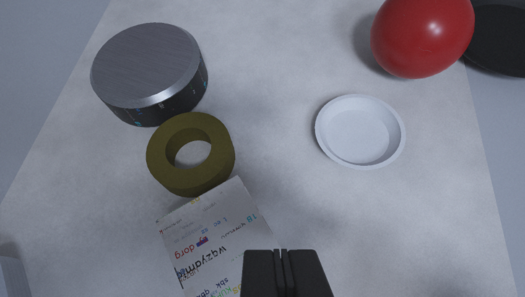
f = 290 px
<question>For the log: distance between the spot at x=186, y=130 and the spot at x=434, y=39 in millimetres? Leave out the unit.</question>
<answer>174</answer>
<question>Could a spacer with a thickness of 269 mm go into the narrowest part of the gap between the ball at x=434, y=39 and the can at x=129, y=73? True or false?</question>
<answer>false</answer>
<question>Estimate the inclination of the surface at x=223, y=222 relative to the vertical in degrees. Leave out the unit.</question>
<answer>90</answer>
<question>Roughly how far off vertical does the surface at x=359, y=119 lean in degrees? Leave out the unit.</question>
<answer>90</answer>
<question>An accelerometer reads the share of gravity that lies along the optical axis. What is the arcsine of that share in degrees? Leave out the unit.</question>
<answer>63</answer>
